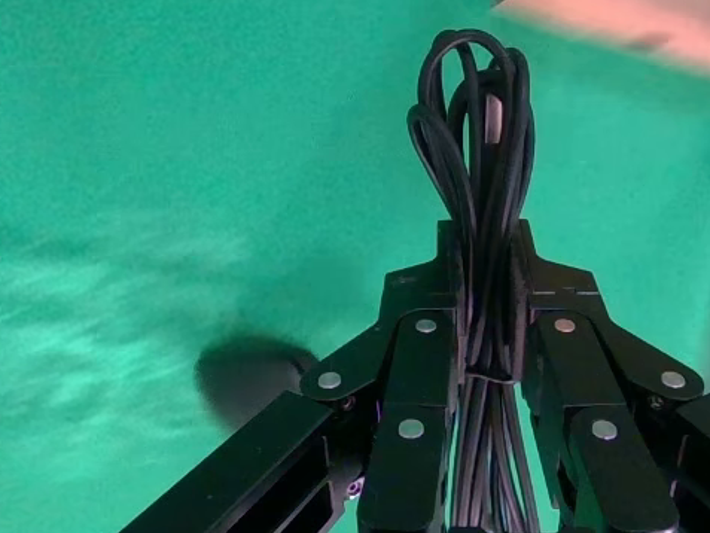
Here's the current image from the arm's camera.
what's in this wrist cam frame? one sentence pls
A black two-jaw gripper is clamped on a bundle of looped black cable above a green surface, with a blurry dark rounded shape to the left and a pinkish area in the top right corner.

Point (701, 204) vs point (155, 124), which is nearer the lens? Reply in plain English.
It looks like point (155, 124) is nearer.

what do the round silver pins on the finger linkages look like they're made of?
Metal, by the look of it.

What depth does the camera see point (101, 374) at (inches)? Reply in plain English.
Estimated at 13.3in.

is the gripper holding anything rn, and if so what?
Yes, it's holding a folded bundle of black cable between its jaws.

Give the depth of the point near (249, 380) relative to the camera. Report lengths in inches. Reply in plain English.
Maybe 13.8in.

